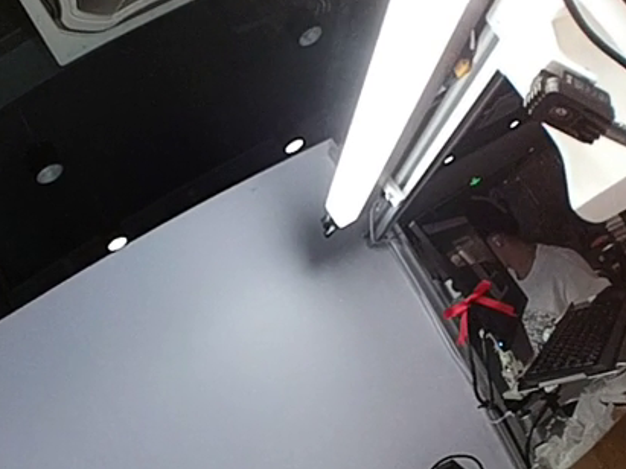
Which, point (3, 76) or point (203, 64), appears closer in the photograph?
point (3, 76)

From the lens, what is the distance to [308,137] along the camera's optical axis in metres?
3.810

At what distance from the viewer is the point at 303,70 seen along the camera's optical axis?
3.301 m

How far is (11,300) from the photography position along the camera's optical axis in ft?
11.076

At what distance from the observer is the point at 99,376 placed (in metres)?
0.804

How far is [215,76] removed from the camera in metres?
2.929

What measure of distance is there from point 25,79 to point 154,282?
5.728ft

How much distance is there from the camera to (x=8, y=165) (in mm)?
2545

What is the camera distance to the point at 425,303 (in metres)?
0.883

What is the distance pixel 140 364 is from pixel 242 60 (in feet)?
8.064

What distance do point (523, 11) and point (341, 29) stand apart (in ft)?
9.775

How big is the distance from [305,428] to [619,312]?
60.1 centimetres

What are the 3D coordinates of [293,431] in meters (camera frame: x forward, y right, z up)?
(0.807, -0.031, -0.326)

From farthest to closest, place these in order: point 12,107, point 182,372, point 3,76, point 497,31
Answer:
point 12,107 → point 3,76 → point 182,372 → point 497,31

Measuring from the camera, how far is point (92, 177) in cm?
307.2

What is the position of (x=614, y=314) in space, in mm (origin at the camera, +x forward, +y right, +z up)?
(814, 548, -128)

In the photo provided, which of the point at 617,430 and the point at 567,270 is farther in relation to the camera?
the point at 567,270

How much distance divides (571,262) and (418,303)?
32.19 inches

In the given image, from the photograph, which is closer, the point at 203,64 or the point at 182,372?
the point at 182,372

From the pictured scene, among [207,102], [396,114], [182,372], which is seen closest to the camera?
[396,114]

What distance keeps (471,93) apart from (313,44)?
267.3cm

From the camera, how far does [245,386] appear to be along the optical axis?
823 mm

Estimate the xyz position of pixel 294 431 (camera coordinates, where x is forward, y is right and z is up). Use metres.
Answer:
(0.807, -0.028, -0.326)
